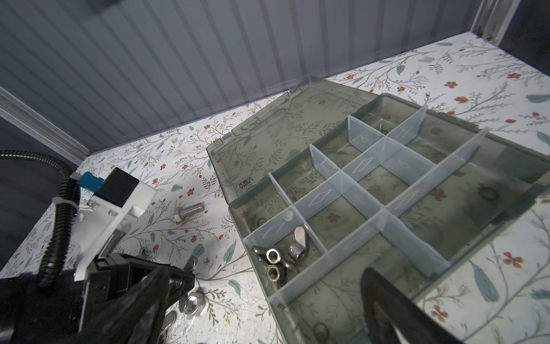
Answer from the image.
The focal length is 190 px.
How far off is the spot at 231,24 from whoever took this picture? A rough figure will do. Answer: 421mm
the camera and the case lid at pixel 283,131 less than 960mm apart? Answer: Yep
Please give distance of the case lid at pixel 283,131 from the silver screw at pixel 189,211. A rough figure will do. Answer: 235mm
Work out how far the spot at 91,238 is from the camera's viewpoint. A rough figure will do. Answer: 170mm
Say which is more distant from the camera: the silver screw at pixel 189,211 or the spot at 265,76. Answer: The spot at 265,76
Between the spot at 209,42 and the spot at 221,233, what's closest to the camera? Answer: The spot at 221,233
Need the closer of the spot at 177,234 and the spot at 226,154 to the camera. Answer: The spot at 177,234
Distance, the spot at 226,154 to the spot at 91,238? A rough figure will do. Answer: 277mm
